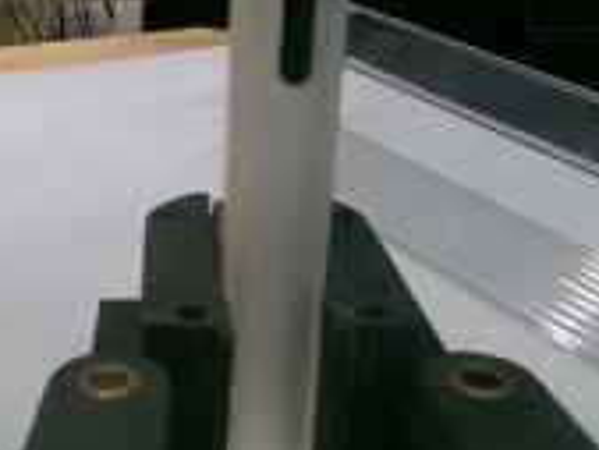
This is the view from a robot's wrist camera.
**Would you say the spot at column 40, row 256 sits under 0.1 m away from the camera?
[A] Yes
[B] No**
[B] No

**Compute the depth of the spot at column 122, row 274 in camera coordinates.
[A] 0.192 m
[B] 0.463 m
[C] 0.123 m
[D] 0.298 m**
[D] 0.298 m

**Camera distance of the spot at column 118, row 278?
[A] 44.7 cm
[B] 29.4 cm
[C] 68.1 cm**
[B] 29.4 cm

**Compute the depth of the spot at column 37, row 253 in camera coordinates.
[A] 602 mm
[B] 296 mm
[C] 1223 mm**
[B] 296 mm

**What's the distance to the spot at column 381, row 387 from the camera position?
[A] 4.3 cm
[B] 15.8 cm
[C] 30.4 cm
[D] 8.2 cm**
[D] 8.2 cm

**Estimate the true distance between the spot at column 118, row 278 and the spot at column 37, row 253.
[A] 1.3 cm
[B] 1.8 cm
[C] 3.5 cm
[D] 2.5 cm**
[C] 3.5 cm

